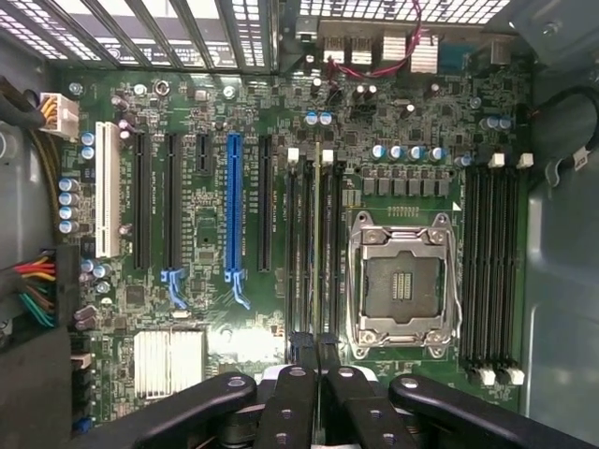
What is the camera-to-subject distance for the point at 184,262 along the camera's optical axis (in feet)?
0.822

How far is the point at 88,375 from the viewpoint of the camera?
0.247 metres

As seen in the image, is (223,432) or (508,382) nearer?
(223,432)

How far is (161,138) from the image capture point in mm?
246

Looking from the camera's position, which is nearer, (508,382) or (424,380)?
(424,380)

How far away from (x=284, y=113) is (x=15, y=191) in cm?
17.0

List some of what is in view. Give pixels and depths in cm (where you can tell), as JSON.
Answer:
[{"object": "motherboard", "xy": [201, 308], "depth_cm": 25.2}, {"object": "empty processor socket", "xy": [401, 285], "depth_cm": 25.6}, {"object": "ram", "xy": [316, 253]}]

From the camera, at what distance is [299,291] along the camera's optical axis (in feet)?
0.833

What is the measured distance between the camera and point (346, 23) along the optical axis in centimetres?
21.8

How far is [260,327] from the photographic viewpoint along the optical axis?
255mm

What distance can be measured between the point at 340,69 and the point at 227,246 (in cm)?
14.0

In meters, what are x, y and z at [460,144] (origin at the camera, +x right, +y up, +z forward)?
(0.114, 0.059, 0.258)

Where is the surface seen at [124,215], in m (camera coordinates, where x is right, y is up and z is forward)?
(-0.117, 0.009, 0.246)

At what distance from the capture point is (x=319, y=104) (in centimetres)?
25.2

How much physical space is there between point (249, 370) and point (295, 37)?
0.223 m

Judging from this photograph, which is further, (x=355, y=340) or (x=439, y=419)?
(x=355, y=340)

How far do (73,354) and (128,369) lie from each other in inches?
1.44

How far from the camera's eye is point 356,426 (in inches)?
3.12
